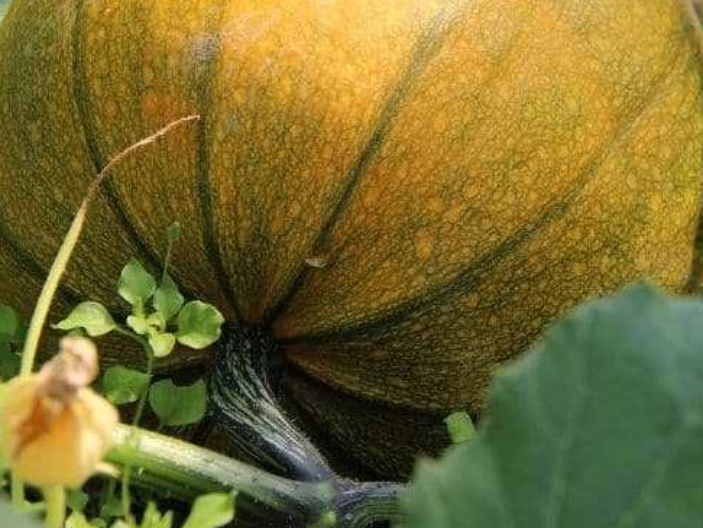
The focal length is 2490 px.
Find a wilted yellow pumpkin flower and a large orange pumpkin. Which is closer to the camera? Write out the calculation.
Wilted yellow pumpkin flower: at (58, 420), depth ≈ 77.9 cm
Large orange pumpkin: at (352, 101), depth ≈ 98.6 cm
Compare the depths: 77.9 < 98.6
Closer: wilted yellow pumpkin flower
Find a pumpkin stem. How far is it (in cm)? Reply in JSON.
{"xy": [258, 407], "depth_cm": 99.8}
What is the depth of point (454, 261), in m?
0.995
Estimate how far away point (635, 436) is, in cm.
78.6
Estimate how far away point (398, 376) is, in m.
1.023
